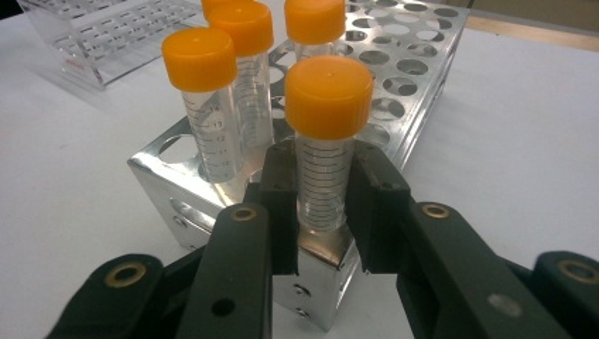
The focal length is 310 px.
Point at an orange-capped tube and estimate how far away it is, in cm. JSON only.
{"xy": [329, 85], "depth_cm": 6.6}
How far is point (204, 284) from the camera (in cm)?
5.3
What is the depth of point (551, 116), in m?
0.263
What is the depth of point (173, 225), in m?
0.164
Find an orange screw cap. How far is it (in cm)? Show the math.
Location: (315, 17)
Edges: (286, 22), (344, 22)
Span in the image = 344 - 286 = 58 px
Physical span ≈ 2.0 cm
Distance from the camera = focal length × physical span / span in the image = 310 × 2.0 / 58 = 10.7 cm
